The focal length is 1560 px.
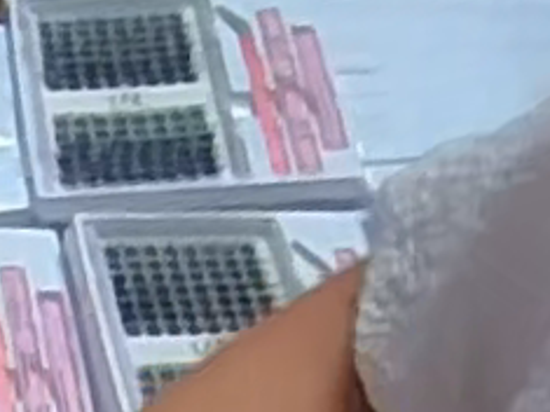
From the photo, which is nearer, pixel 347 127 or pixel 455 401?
pixel 455 401

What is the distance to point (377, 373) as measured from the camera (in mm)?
430

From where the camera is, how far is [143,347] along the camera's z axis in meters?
0.761

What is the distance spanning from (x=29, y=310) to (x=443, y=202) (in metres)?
0.401

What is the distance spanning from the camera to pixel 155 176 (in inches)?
32.64

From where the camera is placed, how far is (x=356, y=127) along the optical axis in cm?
87.3

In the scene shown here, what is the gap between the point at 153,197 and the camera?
2.674 feet

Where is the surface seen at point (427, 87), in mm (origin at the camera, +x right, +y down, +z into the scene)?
(85, -67, 906)

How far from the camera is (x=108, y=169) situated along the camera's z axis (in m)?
0.834

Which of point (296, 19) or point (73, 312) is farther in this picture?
point (296, 19)

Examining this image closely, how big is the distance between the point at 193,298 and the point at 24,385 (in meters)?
0.100

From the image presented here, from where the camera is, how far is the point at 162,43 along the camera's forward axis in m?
0.887

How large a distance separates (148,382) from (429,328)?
0.359 metres

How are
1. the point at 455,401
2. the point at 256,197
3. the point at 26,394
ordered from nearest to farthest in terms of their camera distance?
the point at 455,401 < the point at 26,394 < the point at 256,197

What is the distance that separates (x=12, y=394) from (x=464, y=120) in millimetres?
316

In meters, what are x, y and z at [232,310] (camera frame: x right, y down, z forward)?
(-0.021, 0.053, 0.799)

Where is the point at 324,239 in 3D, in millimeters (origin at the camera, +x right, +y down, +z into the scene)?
(26, 18, 829)

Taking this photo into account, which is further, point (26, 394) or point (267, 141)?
point (267, 141)

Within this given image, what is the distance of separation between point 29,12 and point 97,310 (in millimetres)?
201

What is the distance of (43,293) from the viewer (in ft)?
2.547

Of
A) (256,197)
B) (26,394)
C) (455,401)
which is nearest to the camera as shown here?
(455,401)

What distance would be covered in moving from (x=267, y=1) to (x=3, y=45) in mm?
154

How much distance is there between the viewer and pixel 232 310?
799 millimetres
